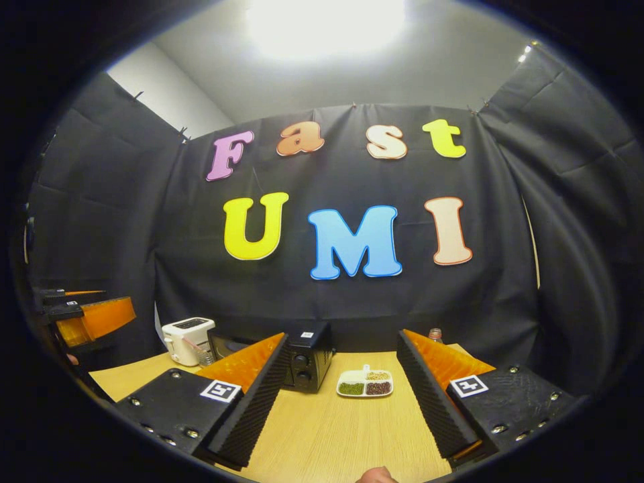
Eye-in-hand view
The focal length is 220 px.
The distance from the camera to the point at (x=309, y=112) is 94.6 cm.
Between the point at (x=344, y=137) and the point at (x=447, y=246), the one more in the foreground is the point at (x=447, y=246).
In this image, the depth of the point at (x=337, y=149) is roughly 85.0 cm.
